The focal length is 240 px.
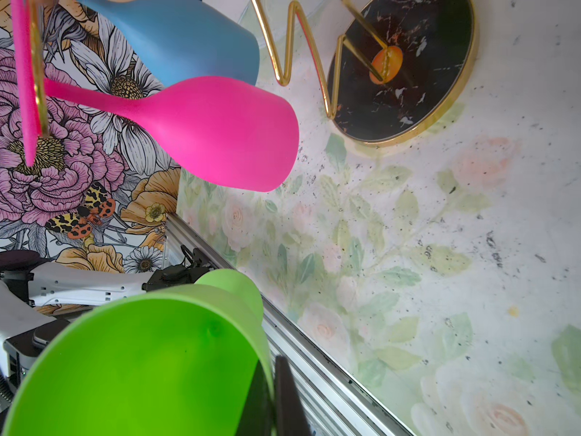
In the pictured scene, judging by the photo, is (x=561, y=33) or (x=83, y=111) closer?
(x=561, y=33)

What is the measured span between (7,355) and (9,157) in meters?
0.45

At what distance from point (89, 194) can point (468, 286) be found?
2.567 feet

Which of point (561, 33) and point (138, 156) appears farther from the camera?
point (138, 156)

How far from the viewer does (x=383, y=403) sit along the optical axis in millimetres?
303

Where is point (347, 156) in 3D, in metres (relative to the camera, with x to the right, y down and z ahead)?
(0.074, -0.075, 0.339)

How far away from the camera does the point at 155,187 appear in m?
0.70

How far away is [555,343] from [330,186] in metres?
0.26

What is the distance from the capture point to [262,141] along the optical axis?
0.577 feet

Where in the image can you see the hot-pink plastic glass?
[217, 132]

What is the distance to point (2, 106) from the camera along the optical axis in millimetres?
451

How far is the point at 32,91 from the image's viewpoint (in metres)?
0.09

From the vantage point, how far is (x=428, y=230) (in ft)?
0.90

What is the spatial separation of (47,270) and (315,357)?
481 millimetres

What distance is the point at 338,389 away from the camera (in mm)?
346

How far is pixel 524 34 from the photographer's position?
0.23 meters

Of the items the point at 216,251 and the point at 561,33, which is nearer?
the point at 561,33

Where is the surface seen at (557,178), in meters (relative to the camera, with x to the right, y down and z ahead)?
(0.214, -0.030, 0.217)
